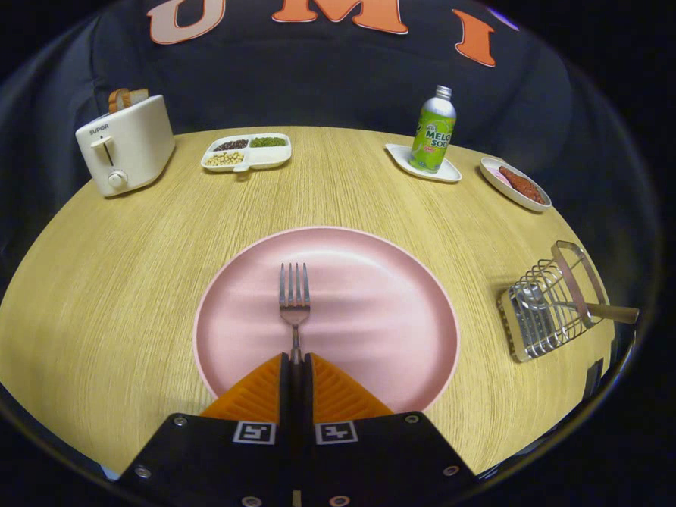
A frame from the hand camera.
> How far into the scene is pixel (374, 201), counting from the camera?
0.329 m
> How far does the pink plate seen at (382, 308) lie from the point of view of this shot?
0.205 m
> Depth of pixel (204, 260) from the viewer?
0.222 m
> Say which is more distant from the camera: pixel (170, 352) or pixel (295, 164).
pixel (295, 164)
